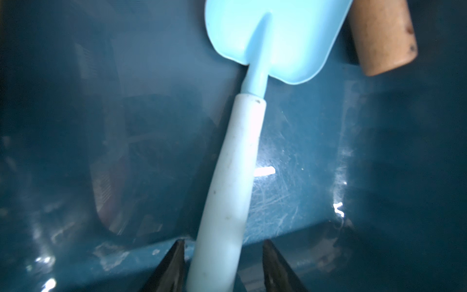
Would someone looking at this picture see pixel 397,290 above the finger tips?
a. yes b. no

b. no

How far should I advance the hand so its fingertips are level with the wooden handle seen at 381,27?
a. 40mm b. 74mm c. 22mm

a. 40mm

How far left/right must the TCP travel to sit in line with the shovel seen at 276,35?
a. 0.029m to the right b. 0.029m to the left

a. 0.029m to the right

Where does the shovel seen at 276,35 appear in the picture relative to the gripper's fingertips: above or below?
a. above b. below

a. above

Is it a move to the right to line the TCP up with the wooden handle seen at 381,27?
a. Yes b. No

a. Yes

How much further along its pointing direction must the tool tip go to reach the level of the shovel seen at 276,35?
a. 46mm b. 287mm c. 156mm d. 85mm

a. 46mm

